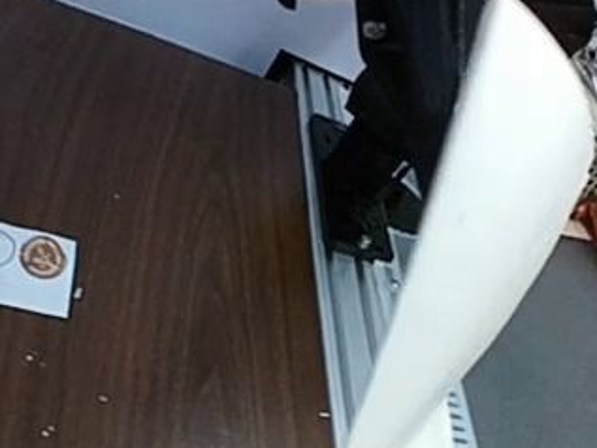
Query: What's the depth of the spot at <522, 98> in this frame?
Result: 0.064 m
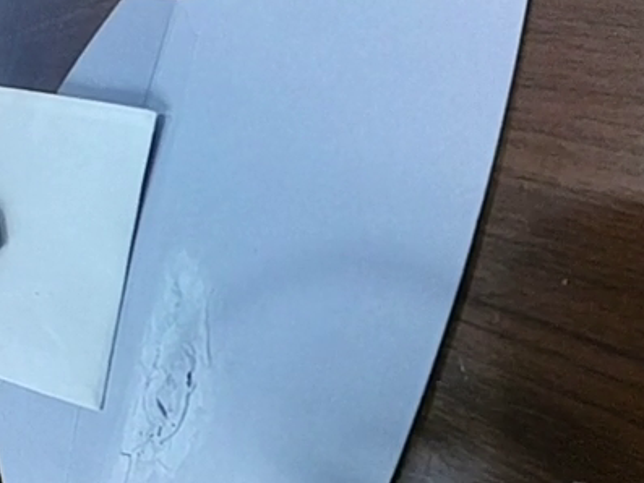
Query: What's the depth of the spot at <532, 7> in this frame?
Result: 0.095 m
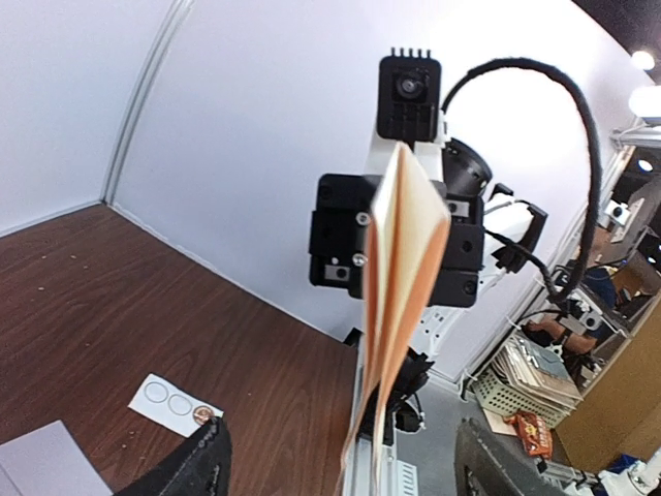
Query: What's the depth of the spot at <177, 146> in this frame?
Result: 0.704 m
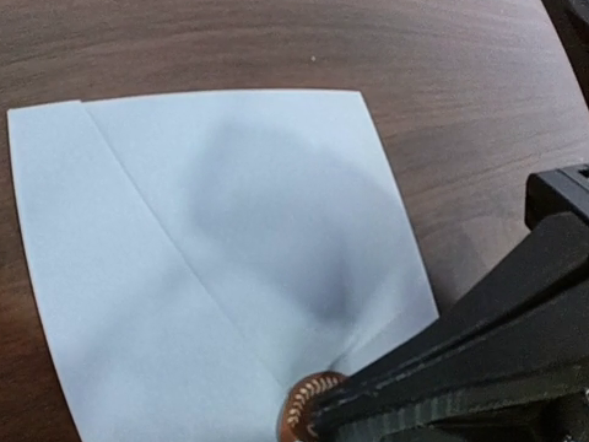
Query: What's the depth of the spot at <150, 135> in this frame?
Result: 0.098 m
